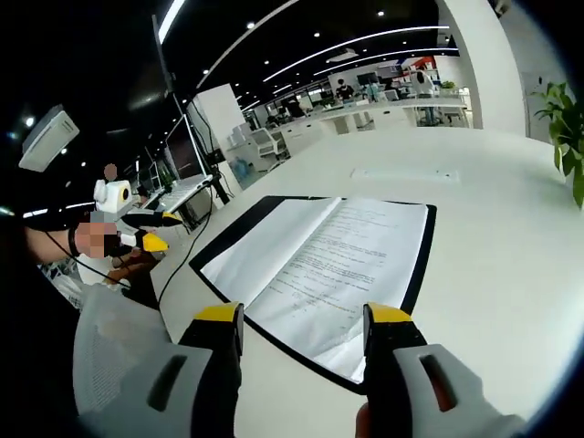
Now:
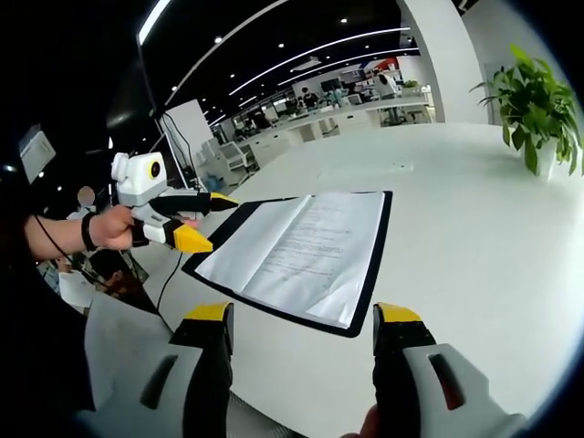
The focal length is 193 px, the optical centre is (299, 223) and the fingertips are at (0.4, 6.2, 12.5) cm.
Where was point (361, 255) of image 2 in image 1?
[395, 288]
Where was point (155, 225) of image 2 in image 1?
[129, 234]
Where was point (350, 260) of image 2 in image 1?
[380, 294]
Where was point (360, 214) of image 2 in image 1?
[398, 232]
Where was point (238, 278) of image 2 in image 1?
[244, 292]
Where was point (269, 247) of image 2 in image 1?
[285, 259]
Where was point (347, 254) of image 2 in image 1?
[377, 285]
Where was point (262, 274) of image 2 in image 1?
[270, 294]
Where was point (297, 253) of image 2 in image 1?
[317, 274]
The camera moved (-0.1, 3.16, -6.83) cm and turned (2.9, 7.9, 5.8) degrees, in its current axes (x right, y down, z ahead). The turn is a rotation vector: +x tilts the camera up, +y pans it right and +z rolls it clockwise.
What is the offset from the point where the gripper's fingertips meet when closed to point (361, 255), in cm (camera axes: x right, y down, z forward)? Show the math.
Same point in image 1: (395, 288)
Lens distortion: too large to triangulate
Estimated depth ≈ 27.3 cm
Right of the camera ≈ 9.2 cm
Down from the camera ≈ 4.7 cm
Offset = (right, down, depth) − fingertips = (9.2, 4.7, 27.3) − (0.4, 6.2, 12.5) = (8.8, -1.5, 14.8) cm
Between the fingers? no
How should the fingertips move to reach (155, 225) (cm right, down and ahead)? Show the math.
Same point in image 1: (129, 234)
Lens distortion: too large to triangulate
Estimated depth ≈ 18.0 cm
Right of the camera ≈ -16.9 cm
Down from the camera ≈ 0.3 cm
Offset = (right, down, depth) − fingertips = (-16.9, 0.3, 18.0) − (0.4, 6.2, 12.5) = (-17.3, -5.9, 5.5) cm
Between the fingers? no
